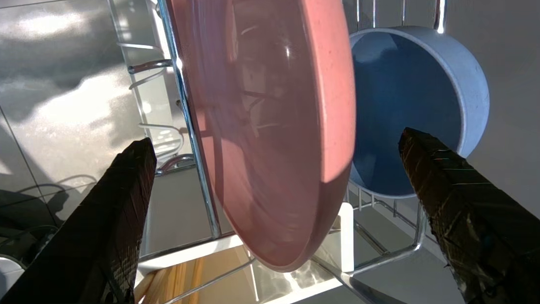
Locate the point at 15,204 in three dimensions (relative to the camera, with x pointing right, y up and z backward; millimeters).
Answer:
(-563, -116, -665)

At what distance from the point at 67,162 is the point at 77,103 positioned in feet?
0.446

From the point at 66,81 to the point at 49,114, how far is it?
0.080 metres

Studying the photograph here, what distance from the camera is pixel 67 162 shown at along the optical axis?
26.84 inches

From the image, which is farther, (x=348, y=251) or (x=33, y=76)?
(x=33, y=76)

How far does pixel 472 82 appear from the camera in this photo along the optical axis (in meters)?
0.169

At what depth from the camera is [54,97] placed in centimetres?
63.7

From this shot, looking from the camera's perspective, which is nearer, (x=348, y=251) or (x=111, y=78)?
(x=348, y=251)

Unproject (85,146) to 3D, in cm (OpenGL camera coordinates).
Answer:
(-41.1, 1.3, -68.2)

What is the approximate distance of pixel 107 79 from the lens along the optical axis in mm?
654

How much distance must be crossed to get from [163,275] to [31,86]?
2.067 feet

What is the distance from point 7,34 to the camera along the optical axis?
1.912 ft

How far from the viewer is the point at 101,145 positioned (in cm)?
69.2

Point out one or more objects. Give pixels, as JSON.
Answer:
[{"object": "upright plate", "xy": [263, 123]}]

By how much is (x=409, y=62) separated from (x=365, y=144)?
65mm

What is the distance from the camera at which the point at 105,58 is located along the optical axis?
0.641 meters

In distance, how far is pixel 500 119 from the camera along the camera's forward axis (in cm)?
28.4
